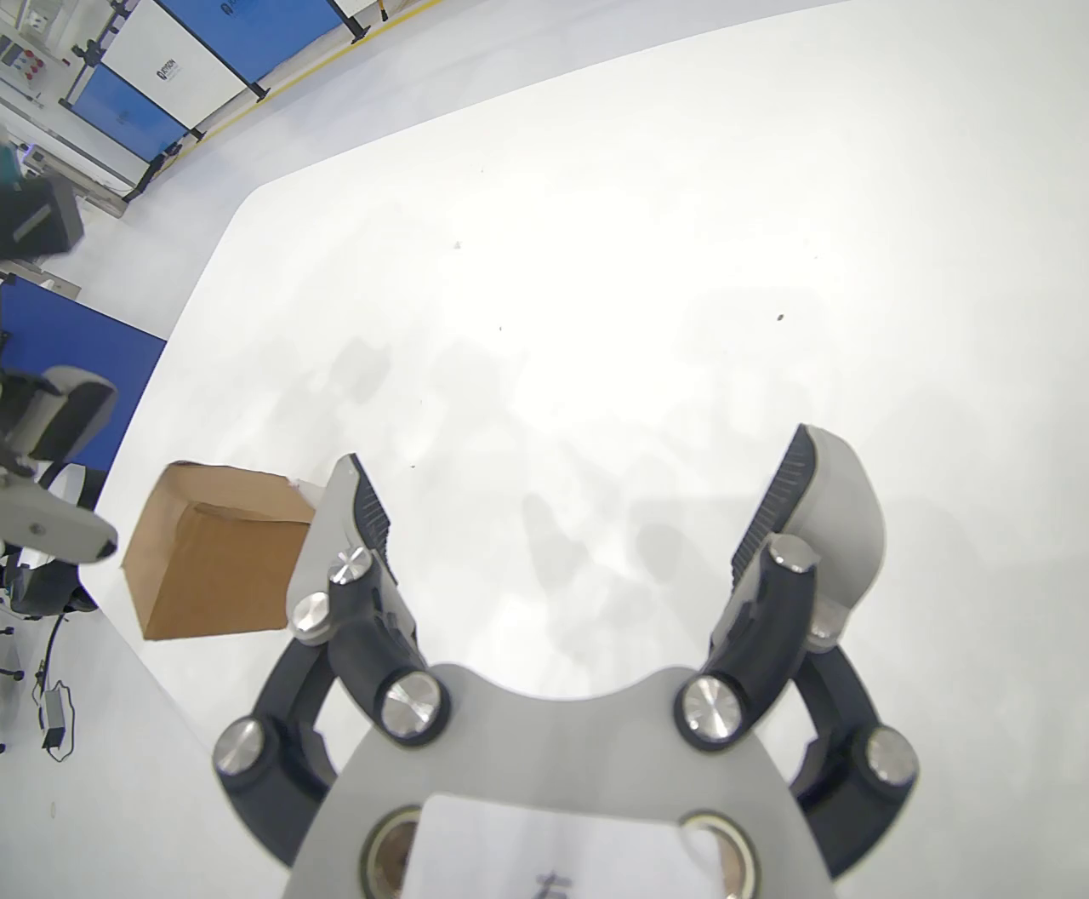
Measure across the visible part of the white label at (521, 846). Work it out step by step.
Real size ~ 3.4 cm
Opposite edges: (413, 846), (716, 846)
Apparent size = 716 - 413 = 303 px
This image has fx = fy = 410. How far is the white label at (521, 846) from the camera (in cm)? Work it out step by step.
Distance from the camera = focal length * real size / apparent size = 410 * 3.4 / 303 = 4.6 cm
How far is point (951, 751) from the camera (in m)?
0.128
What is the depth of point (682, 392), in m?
0.209
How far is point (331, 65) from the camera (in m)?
2.763
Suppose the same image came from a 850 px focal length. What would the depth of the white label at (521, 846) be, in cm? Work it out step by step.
Distance from the camera = focal length * real size / apparent size = 850 * 3.4 / 303 = 9.5 cm
